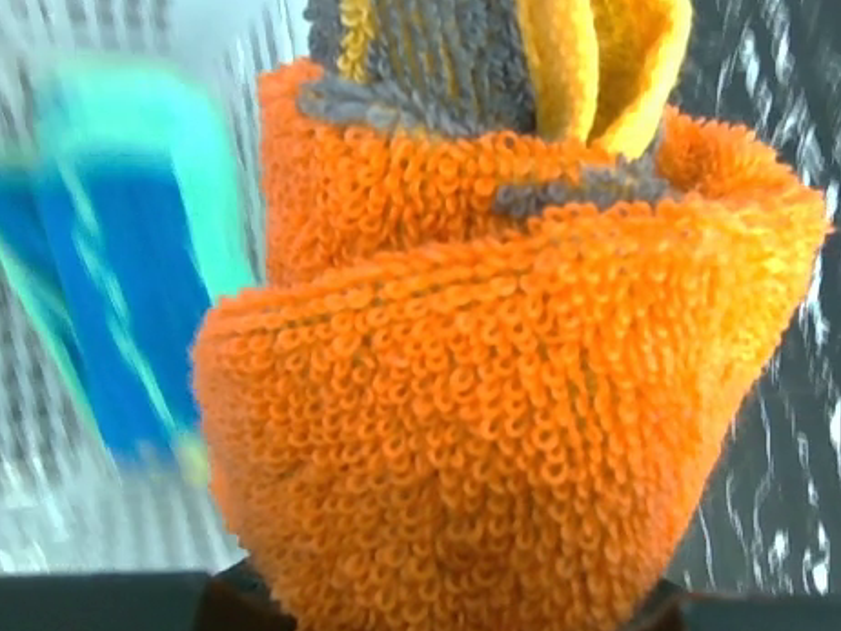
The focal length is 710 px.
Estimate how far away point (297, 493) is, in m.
0.065
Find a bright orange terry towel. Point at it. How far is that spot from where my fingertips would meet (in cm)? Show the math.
Where the fingertips would meet: pixel (463, 458), depth ≈ 14.9 cm
Bright orange terry towel: pixel (476, 391), depth ≈ 6.2 cm
Ahead = object depth - fingertip depth = 6.2 - 14.9 = -8.7 cm
Right of the fingertips ≈ 0.2 cm
Down from the fingertips ≈ -1.7 cm
Straight-line distance = sqrt(ahead^2 + right^2 + down^2) = sqrt((-8.7)^2 + 0.2^2 + (-1.7)^2) = 8.9 cm
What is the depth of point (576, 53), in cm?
7.5
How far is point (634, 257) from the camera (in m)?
0.063
